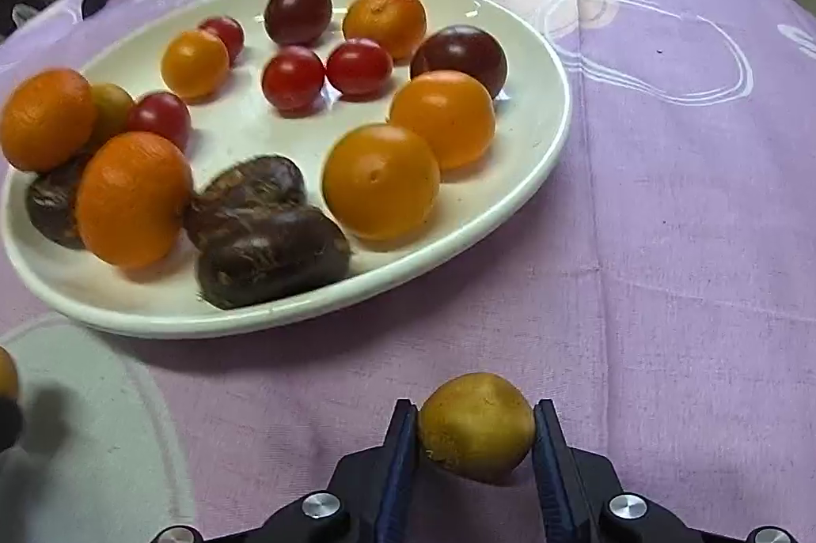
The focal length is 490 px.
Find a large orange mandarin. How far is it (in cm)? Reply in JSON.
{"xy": [137, 186], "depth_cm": 11.8}
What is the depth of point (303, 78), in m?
0.185
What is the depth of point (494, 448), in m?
0.106
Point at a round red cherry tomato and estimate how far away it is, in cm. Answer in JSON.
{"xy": [361, 65], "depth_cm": 19.6}
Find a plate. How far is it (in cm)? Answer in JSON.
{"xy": [158, 300], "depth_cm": 13.4}
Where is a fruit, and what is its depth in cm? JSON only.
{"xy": [378, 182], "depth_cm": 13.8}
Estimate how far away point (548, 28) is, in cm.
26.7
